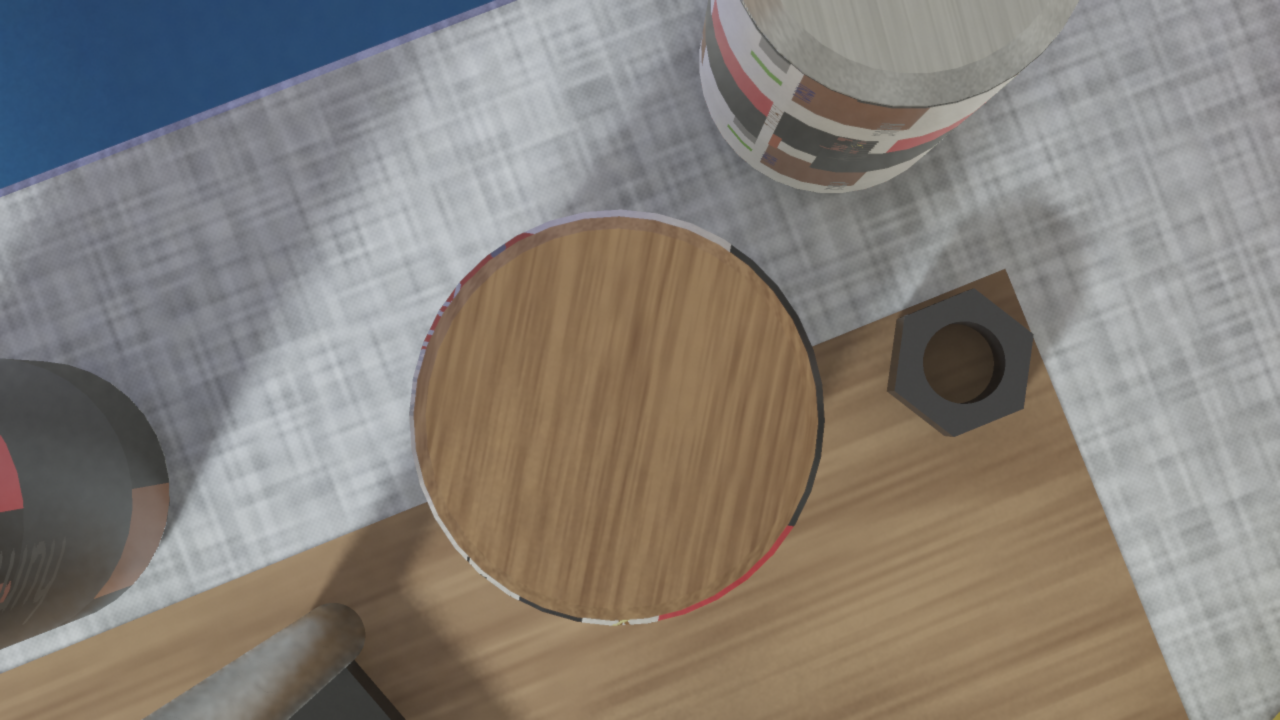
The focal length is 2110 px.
Q: If you stretched a string from the spot at <181, 108> straight to the jar at pixel <617, 417>, how long would it be (millimetres)?
A: Roughly 918 millimeters.
Q: Work out how far the jar at pixel <617, 417> is from the camera's viewpoint. Answer in millimetres.
A: Roughly 311 millimeters.
Q: Looking at this photo, is the nut at pixel <1004, 350> farther from the camera than the spot at <604, 353>?
A: Yes.
Q: Distance of the spot at <181, 108> from the lens (millimetres)?
A: Roughly 1181 millimeters.
Q: Tell me how far it is between the nut at pixel <1004, 350> and the spot at <93, 464>. Answer in millimetres.
A: Roughly 175 millimeters.
Q: Does the spot at <301, 13> lie beyond 600 millimeters of the camera?
A: Yes.
Q: Say whether the spot at <180, 239> is located less than 300 millimeters from the camera that shot this.
A: No.
Q: The spot at <761, 316> — depth (millimetres)?
A: Roughly 311 millimeters.
